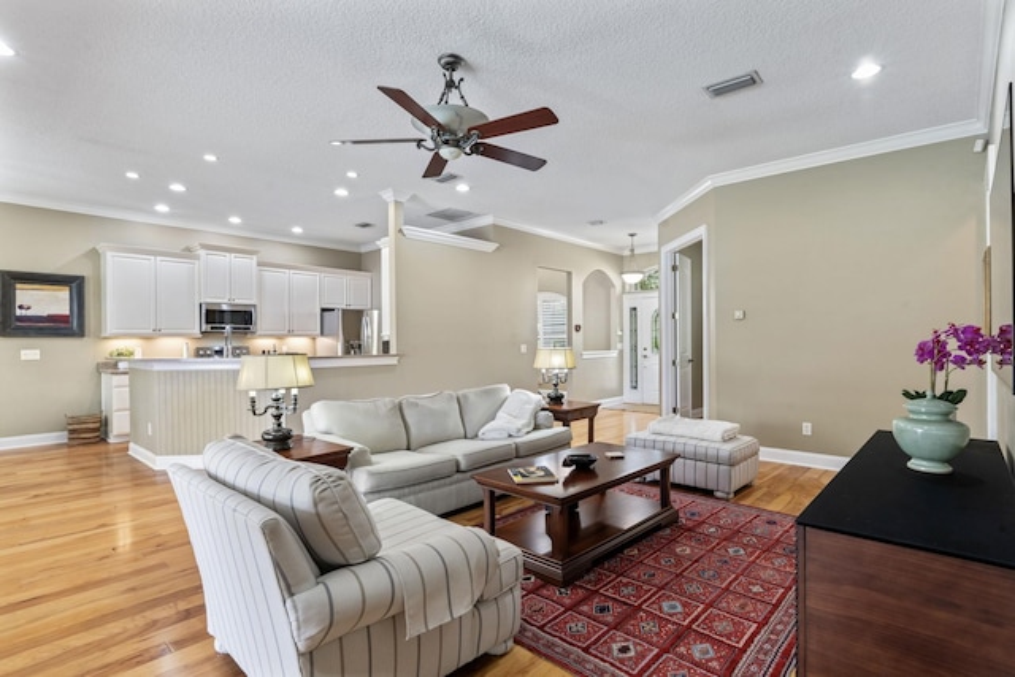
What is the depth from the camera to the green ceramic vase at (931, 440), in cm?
165.4
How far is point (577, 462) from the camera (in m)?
3.166
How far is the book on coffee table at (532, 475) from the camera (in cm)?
291.3
